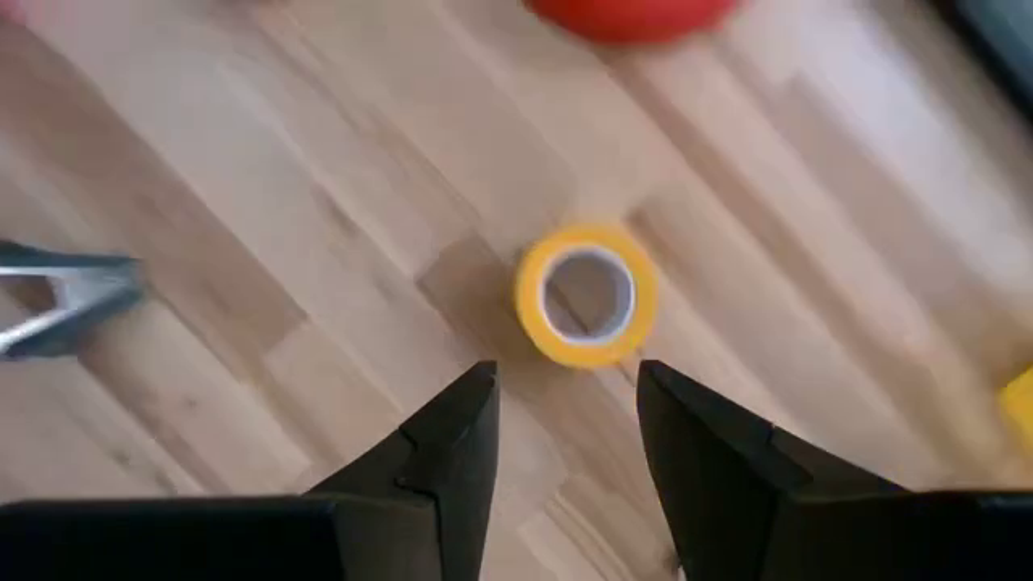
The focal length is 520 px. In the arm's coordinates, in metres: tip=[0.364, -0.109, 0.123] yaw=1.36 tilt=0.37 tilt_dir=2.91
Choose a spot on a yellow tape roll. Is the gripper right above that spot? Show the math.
Yellow tape roll: pixel (586, 296)
Spot straight below the gripper: (548, 337)
Error right in the picture ≈ 0.019 m
Error up in the picture ≈ 0.018 m
Picture right, in the arm's axes = (cos(yaw), sin(yaw)) = (cos(1.36), sin(1.36)) = (0.209, 0.978)
Picture up, in the arm's axes = (-sin(yaw), cos(yaw)) = (-0.978, 0.209)
Move = error right · picture right + error up · picture up = 0.019 · (0.209, 0.978) + 0.018 · (-0.978, 0.209) = (-0.014, 0.022) m
New position = tip + move = (0.364, -0.109) + (-0.014, 0.022) = (0.350, -0.087) m
Length of the move = √((-0.014)² + 0.022²) = 0.026 m
Lined up (within 0.02 m)? 0.026 ≥ 0.02, so no
